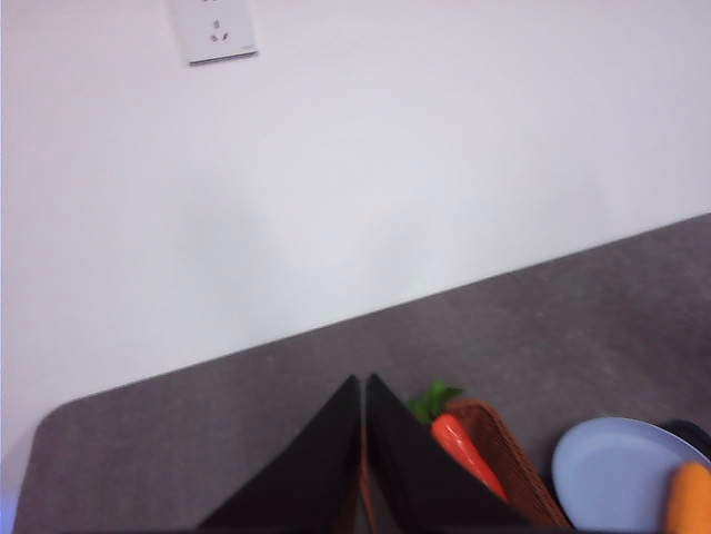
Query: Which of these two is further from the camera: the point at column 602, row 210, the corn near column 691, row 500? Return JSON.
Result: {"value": "point at column 602, row 210"}
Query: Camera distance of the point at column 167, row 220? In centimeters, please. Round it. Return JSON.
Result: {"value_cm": 72}
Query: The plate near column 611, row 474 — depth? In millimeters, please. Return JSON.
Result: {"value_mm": 636}
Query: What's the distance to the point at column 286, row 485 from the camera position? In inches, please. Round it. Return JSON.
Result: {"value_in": 3}
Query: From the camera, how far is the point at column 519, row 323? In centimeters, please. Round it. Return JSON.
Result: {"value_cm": 89}
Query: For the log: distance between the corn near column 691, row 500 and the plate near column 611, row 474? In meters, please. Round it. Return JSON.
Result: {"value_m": 0.09}
